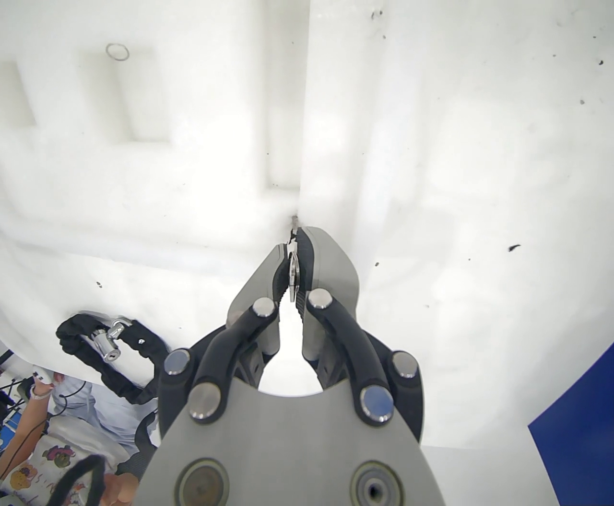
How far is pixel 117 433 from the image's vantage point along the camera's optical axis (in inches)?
28.27

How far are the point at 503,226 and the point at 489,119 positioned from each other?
0.072 meters

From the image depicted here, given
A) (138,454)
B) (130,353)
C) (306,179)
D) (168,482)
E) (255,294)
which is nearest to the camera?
(168,482)

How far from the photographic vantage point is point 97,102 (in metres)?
0.124

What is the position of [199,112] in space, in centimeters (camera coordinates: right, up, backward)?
(-5.2, 7.1, -12.2)

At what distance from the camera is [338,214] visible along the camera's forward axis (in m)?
0.149

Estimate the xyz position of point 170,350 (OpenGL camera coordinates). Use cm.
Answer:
(-17.3, -14.6, -30.9)

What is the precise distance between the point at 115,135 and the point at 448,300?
266 millimetres

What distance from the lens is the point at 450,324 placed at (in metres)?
0.197

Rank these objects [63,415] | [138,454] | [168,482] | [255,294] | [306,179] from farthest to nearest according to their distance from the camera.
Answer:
1. [138,454]
2. [63,415]
3. [306,179]
4. [255,294]
5. [168,482]

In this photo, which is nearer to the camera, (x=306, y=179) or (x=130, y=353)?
(x=306, y=179)

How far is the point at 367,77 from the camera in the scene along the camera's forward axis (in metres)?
0.107

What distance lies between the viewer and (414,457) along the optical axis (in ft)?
0.159

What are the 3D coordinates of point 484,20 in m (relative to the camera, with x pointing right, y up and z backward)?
(0.091, 0.107, -0.095)

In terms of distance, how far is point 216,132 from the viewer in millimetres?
126

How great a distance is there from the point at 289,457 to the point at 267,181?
0.131m

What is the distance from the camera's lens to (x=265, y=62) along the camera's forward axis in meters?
0.111

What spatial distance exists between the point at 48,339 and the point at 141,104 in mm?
502

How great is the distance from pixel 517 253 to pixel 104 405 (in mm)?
1054

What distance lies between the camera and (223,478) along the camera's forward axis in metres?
0.045

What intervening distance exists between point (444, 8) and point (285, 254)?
0.140 metres

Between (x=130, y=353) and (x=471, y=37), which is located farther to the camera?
(x=130, y=353)

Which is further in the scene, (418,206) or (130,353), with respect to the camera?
(130,353)
